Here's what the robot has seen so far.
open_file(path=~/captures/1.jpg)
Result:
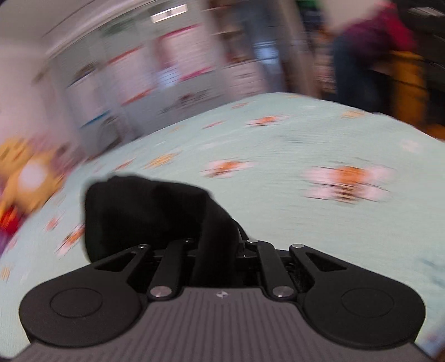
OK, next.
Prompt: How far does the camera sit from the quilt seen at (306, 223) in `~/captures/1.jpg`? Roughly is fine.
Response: 30 centimetres

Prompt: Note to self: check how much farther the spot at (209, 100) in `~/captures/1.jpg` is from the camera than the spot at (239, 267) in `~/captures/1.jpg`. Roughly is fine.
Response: 224 centimetres

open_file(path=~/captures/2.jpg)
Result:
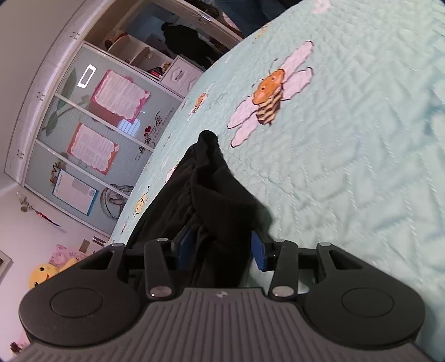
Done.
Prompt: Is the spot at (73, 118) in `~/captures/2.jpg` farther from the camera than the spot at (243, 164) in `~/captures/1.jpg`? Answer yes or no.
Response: yes

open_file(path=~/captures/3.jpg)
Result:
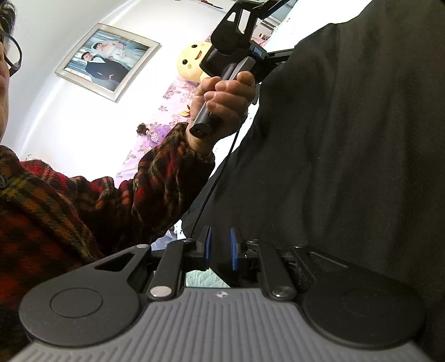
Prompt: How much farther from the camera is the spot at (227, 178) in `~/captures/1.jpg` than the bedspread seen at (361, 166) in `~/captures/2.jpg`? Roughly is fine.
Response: 40 centimetres

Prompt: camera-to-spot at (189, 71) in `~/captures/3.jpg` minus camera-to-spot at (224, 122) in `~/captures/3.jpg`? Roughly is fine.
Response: 112 centimetres

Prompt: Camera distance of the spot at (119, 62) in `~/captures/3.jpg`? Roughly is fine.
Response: 154 centimetres

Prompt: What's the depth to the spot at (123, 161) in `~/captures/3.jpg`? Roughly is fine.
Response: 150 centimetres

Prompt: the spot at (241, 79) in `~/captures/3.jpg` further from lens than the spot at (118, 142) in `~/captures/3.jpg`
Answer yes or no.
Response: no

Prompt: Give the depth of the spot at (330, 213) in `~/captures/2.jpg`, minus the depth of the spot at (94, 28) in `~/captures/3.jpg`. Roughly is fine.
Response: -134 centimetres

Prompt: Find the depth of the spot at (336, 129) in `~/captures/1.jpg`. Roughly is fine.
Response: 55 centimetres

